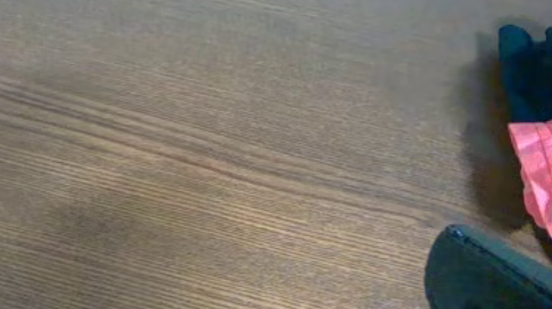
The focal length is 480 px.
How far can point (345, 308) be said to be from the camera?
0.809 ft

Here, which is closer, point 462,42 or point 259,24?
point 259,24

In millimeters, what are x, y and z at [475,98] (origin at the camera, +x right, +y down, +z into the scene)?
(145, -42, 374)

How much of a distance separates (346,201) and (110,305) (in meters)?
0.144

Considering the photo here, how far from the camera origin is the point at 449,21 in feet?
1.425

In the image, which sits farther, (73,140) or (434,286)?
(73,140)

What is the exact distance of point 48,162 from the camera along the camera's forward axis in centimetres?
25.4

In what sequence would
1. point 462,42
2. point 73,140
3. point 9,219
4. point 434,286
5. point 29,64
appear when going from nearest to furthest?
point 434,286, point 9,219, point 73,140, point 29,64, point 462,42

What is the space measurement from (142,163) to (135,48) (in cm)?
10.3

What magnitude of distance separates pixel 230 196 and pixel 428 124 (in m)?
0.157

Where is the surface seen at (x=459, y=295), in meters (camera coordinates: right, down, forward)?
(0.035, 0.027, 0.099)

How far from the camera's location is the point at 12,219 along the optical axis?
9.02 inches

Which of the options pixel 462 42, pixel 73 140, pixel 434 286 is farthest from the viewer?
pixel 462 42

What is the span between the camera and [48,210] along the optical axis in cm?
23.7

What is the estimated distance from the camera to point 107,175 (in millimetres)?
259

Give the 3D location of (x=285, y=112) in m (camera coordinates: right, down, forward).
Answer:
(0.005, -0.028, 0.321)

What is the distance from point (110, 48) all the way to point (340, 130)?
0.170 m

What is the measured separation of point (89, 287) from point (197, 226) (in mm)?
64

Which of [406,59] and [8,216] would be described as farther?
[406,59]

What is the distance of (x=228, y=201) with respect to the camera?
0.878 feet

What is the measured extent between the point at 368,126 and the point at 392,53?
0.289 ft

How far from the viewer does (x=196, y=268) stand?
0.239 meters

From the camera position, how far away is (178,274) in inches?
9.23
